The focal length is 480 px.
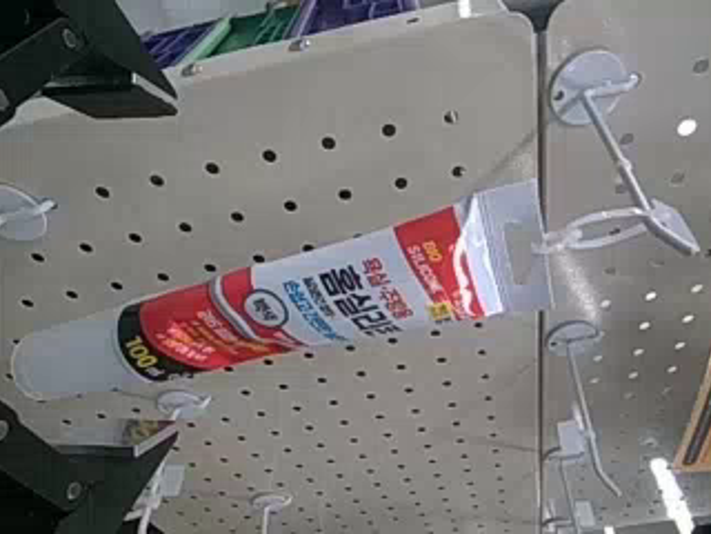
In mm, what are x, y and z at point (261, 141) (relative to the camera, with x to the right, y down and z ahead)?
(-43, -58, 230)

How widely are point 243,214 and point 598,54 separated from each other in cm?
18.2

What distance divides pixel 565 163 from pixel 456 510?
0.414 metres

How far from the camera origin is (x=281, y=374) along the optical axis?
0.345 meters

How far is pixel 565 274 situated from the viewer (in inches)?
11.01

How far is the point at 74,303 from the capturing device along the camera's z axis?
0.989 feet

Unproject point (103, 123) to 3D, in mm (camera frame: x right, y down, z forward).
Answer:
(-112, -64, 226)

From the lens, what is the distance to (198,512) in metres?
0.493

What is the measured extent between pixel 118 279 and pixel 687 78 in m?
0.308

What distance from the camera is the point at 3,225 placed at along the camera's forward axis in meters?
0.259

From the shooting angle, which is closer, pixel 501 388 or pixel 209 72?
pixel 209 72

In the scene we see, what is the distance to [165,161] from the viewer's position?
23.7 cm

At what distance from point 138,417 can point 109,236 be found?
0.176m

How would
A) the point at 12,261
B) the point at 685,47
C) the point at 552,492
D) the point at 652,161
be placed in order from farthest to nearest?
1. the point at 552,492
2. the point at 12,261
3. the point at 652,161
4. the point at 685,47

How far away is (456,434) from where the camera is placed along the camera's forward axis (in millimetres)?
399

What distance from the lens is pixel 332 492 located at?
18.44 inches

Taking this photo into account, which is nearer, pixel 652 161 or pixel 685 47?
pixel 685 47

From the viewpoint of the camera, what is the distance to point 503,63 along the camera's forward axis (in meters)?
0.202

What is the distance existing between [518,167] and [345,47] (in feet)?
0.328

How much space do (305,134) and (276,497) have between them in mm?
377

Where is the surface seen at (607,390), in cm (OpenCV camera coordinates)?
(19.7, 9.7, 35.7)

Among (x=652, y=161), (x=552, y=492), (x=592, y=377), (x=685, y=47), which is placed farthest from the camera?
(x=552, y=492)
